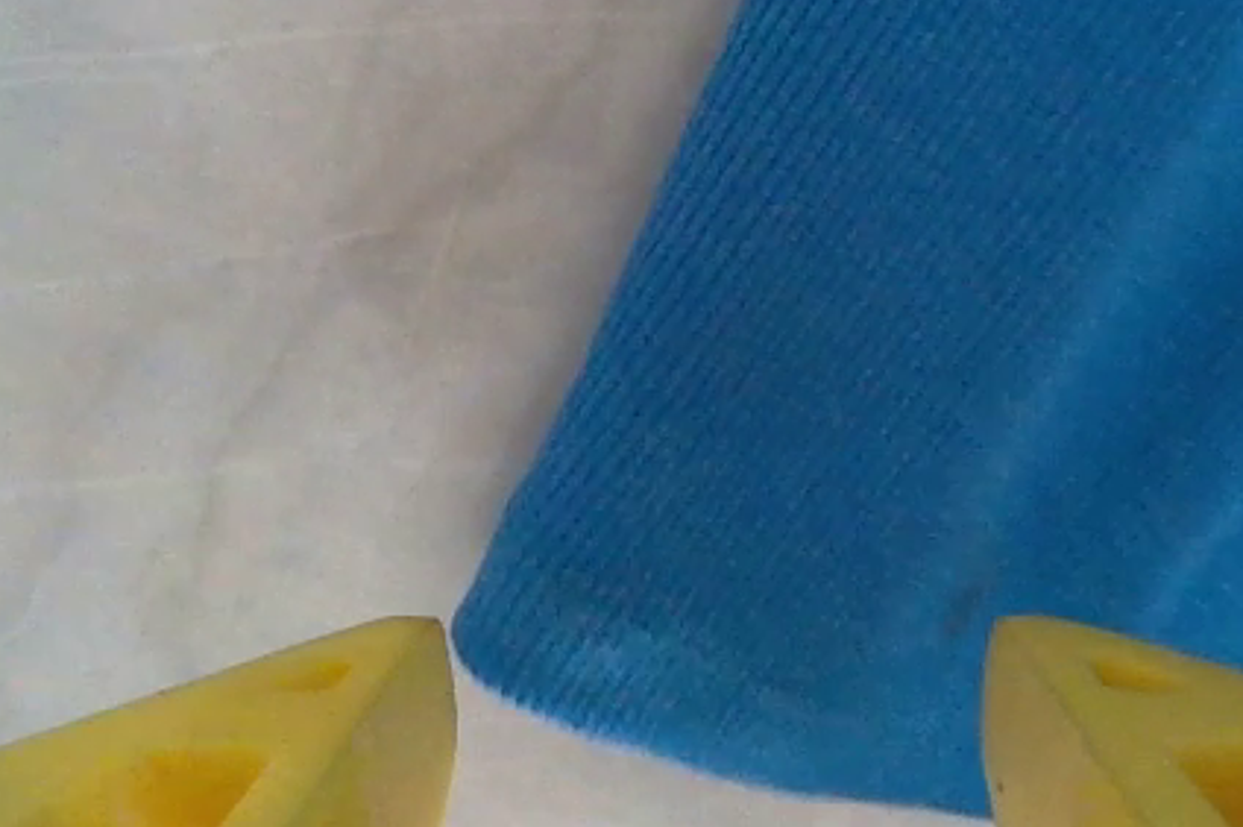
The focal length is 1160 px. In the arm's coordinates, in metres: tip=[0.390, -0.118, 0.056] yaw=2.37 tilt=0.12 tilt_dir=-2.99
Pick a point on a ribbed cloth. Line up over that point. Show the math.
Ribbed cloth: pixel (1153, 241)
Spot straight below the gripper: (695, 480)
Offset right in the picture ≈ 0.048 m
Offset up in the picture ≈ 0.024 m
Picture right, in the arm's axes = (cos(yaw), sin(yaw)) = (cos(2.37), sin(2.37)) = (-0.717, 0.697)
Picture up, in the arm's axes = (-sin(yaw), cos(yaw)) = (-0.697, -0.717)
Move = offset right * picture right + offset up * picture up = 0.048 * (-0.717, 0.697) + 0.024 * (-0.697, -0.717) = (-0.051, 0.016) m
Target = tip + move = (0.390, -0.118) + (-0.051, 0.016) = (0.339, -0.102) m
Distance to move = sqrt((-0.051)^2 + 0.016^2) = 0.053 m
Lined up before moving (within 0.02 m)? 0.053 >= 0.02, so no
